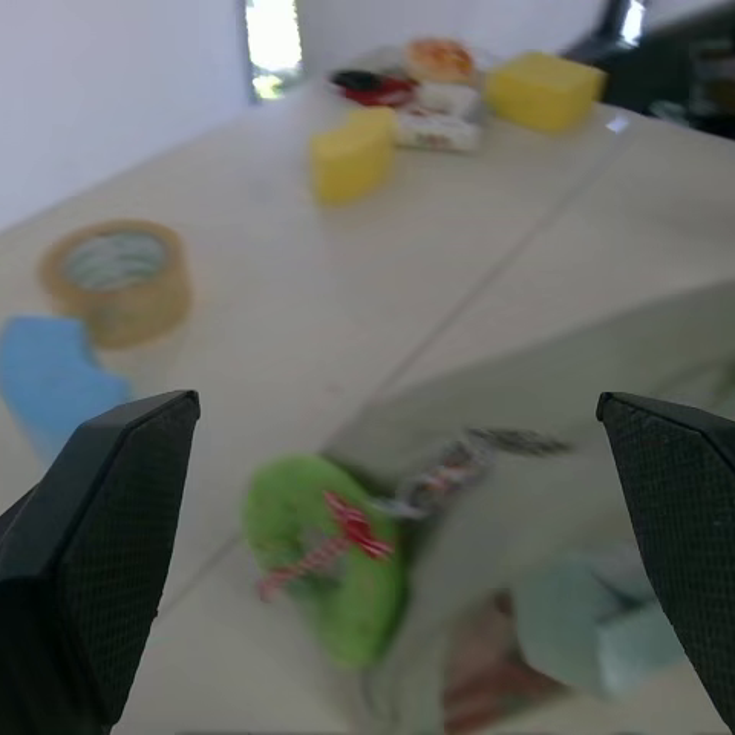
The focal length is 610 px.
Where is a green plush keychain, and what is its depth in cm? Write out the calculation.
Position in the image: (323, 544)
Edges: (251, 488), (398, 616)
Apparent size = sqrt((398 - 251)^2 + (616 - 488)^2) = 195 px
Physical size: about 7.0 cm
Depth = focal length * physical size / apparent size = 610 * 7.0 / 195 = 21.9 cm
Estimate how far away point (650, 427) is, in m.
0.088
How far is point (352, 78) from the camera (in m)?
0.760
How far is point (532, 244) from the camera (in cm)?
54.3
